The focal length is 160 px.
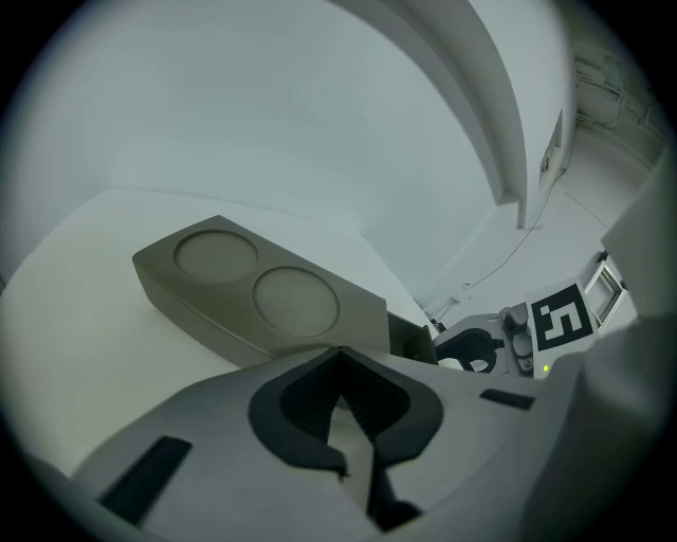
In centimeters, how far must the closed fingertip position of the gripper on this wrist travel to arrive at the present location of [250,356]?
8.0

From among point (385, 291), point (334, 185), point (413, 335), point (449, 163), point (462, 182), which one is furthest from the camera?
point (462, 182)

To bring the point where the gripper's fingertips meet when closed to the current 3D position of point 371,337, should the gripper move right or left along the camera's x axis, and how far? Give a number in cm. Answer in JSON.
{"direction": "right", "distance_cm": 2.4}

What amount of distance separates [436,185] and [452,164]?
112mm

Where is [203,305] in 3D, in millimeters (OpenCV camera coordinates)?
(-96, 24, 93)

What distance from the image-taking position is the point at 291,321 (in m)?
0.121

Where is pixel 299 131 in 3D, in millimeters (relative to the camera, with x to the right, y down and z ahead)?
(-87, -318, 289)

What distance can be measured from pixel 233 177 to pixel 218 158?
0.057 meters

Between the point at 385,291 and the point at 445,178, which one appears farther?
the point at 445,178

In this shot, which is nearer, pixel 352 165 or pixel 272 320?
pixel 272 320

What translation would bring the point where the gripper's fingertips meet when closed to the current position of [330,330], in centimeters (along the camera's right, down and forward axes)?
(-1.4, -0.3, 2.0)

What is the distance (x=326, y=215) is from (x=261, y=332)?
0.431m

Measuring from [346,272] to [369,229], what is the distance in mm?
303

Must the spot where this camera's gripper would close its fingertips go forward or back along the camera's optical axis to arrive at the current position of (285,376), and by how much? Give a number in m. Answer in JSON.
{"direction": "back", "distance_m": 0.047}

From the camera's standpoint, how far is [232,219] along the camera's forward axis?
11.49 inches

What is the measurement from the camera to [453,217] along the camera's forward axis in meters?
0.709

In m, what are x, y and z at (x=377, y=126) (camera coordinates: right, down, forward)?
(0.103, -0.381, 0.327)

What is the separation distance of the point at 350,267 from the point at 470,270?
4.454 feet

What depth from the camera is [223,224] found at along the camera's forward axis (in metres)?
0.163

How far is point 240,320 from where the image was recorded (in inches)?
3.95

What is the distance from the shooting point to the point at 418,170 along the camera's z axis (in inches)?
18.18

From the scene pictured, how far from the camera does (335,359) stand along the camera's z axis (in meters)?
0.095

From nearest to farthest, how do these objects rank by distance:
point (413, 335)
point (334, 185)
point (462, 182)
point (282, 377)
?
point (282, 377)
point (413, 335)
point (334, 185)
point (462, 182)

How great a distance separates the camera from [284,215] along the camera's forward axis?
15.95 inches

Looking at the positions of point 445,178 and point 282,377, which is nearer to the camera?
point 282,377

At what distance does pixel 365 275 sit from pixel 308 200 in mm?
261

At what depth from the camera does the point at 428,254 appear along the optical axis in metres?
0.861
